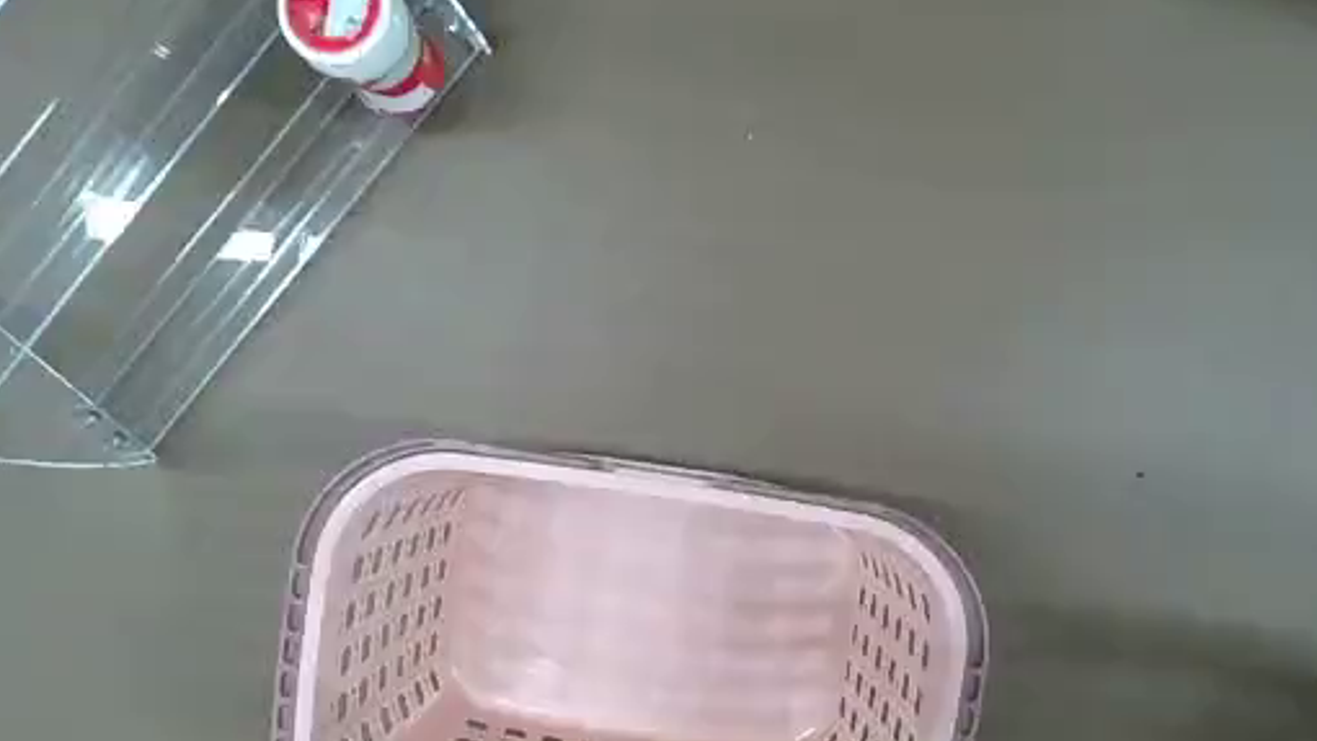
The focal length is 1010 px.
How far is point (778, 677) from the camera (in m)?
0.602
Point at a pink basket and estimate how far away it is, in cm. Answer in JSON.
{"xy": [592, 682], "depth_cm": 60.4}
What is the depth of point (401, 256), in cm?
58.2
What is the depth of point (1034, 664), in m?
0.607
